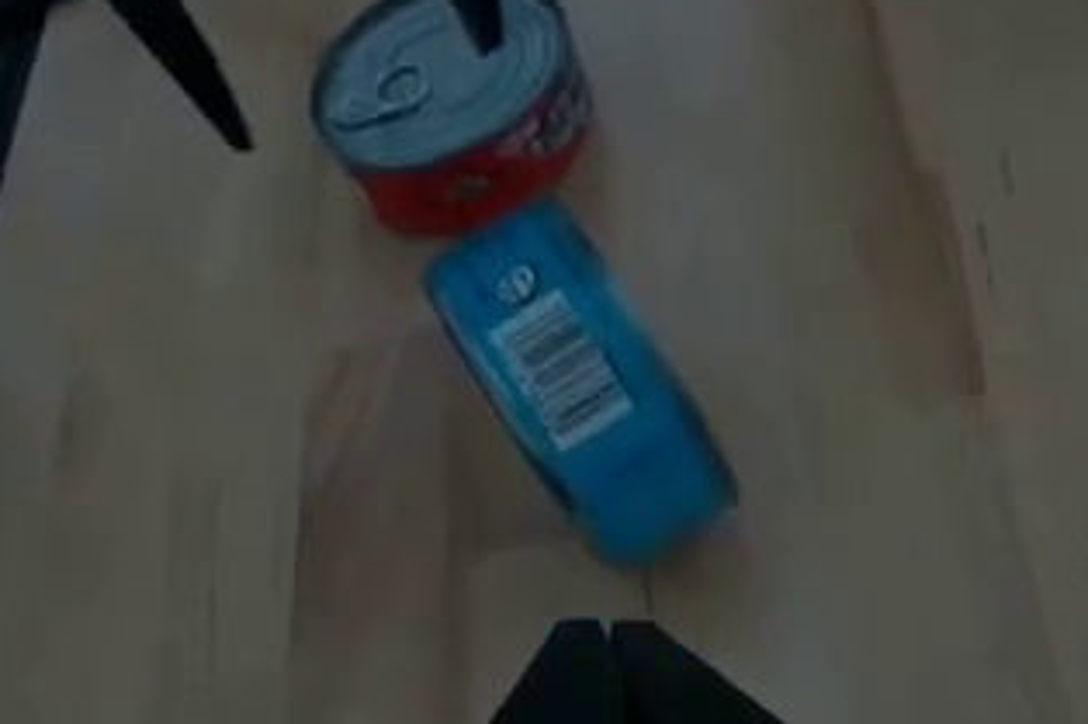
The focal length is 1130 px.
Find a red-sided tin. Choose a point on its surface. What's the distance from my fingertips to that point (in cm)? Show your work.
Where the fingertips would meet: pixel (603, 660), depth ~ 10.9 cm
Red-sided tin: pixel (455, 129), depth ~ 33.2 cm
Ahead = object depth - fingertip depth = 33.2 - 10.9 = 22.3 cm
Right of the fingertips ~ -2.2 cm
Down from the fingertips ~ -11.9 cm
Total distance = sqrt(ahead**2 + right**2 + down**2) = sqrt(22.3**2 + (-2.2)**2 + (-11.9)**2) = 25.4 cm
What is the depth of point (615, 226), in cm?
33.5
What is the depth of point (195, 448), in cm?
34.9
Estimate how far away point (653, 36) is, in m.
0.37
